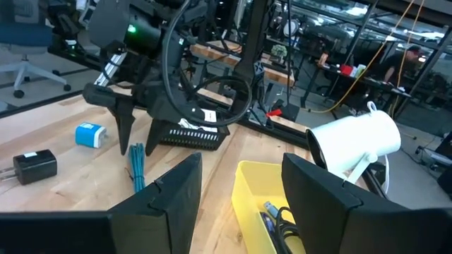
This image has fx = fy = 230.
**Question:** right or left: where does the black basket near (198,138) have to go to get to the charger near (35,166)?
**Answer:** Left

**Question:** The black basket near (198,138) is the target. Does the charger near (35,166) need to go farther from the camera or closer to it to reach it? Answer with one word.
**Answer:** Farther

**Question:** Considering only down and up in the image, which one backs the gripper off from the charger near (35,166)?
**Answer:** Up

